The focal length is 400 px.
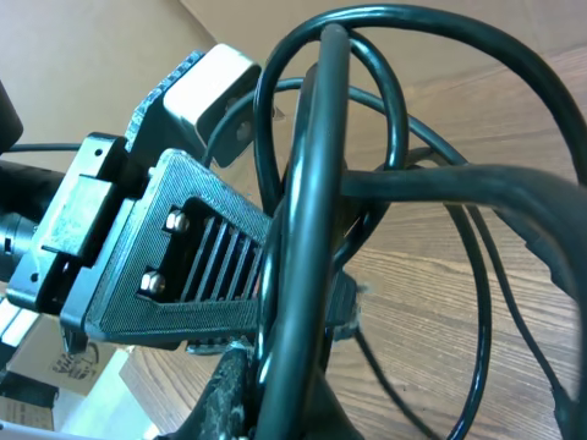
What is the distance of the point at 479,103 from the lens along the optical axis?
0.651 m

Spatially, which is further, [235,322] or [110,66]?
[110,66]

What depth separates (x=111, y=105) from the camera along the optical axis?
0.939 meters

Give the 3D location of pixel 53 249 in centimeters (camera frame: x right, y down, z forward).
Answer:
(-7.6, 0.9, 12.2)

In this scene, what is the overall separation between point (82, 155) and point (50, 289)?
0.046 m

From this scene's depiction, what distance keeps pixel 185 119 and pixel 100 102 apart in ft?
2.914

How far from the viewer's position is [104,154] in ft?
0.437

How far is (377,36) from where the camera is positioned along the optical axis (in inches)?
29.47

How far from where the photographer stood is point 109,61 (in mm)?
911

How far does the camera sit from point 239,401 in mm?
66

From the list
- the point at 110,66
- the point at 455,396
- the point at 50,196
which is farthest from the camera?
the point at 110,66

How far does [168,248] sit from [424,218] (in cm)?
51.8

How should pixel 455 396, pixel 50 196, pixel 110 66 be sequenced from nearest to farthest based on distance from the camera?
pixel 50 196 < pixel 455 396 < pixel 110 66

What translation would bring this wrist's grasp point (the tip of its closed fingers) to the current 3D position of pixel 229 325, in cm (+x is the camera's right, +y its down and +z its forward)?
(-1.8, -0.1, 3.2)

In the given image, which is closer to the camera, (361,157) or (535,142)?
(535,142)

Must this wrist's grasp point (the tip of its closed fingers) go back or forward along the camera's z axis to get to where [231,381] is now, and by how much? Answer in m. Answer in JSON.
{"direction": "back", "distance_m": 0.024}

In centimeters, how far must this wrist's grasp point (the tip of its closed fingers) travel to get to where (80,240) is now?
7.7

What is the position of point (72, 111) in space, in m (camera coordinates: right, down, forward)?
(-0.510, -0.250, 0.895)

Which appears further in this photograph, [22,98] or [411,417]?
[22,98]

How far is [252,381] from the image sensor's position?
0.072 metres

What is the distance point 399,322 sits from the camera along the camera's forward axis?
521 millimetres

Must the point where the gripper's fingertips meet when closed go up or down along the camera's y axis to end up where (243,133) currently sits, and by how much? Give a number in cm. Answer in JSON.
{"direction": "up", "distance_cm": 7.7}

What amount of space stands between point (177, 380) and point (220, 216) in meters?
0.733

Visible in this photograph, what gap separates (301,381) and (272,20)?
903mm

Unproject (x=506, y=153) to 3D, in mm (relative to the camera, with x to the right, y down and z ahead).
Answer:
(298, -93, 558)

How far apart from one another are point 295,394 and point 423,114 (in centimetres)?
74.4

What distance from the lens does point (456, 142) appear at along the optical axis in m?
0.634
